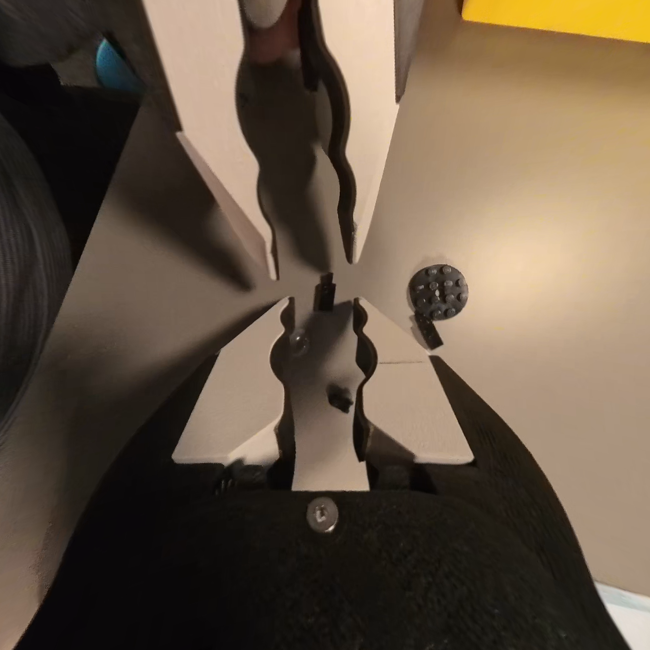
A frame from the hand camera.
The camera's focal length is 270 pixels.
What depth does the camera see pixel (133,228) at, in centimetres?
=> 15.9 cm
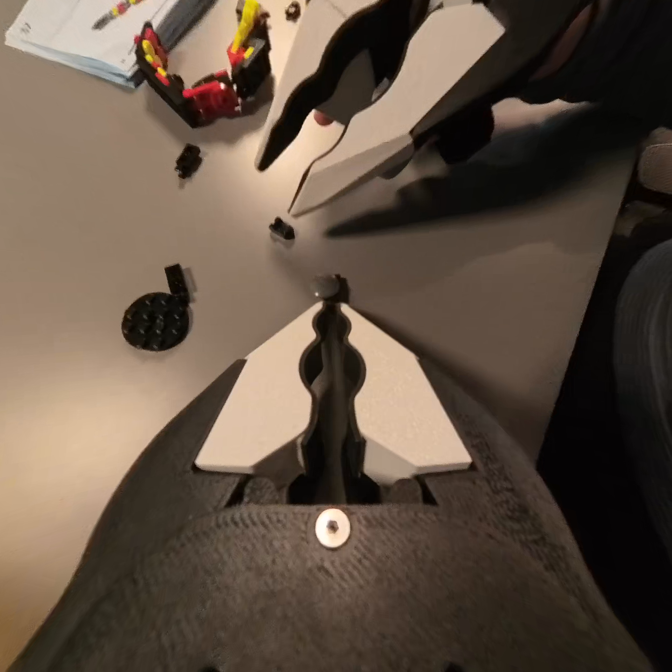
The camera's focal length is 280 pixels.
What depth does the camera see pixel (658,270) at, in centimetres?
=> 17.1 cm
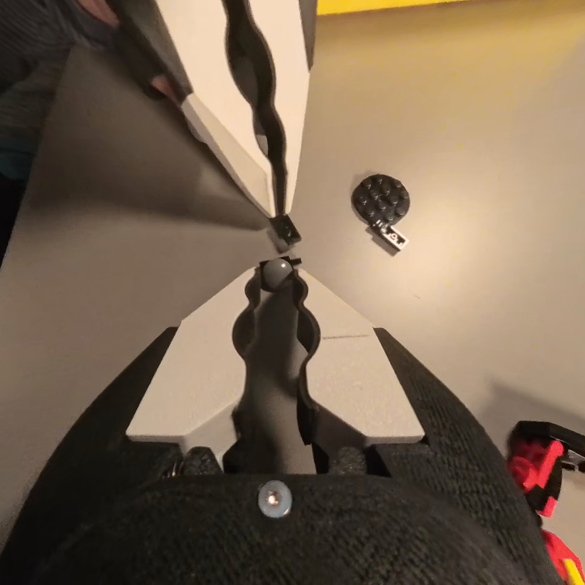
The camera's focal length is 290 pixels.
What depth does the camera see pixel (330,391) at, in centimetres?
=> 7.4 cm
